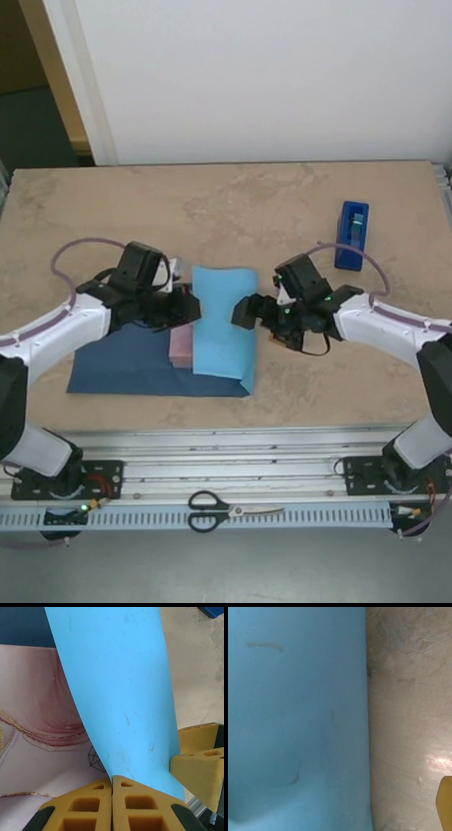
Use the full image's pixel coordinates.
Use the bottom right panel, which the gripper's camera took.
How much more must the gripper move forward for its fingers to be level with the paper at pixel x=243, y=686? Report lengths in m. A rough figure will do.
0.01 metres
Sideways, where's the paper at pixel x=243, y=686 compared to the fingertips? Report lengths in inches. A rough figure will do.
1 inch to the left
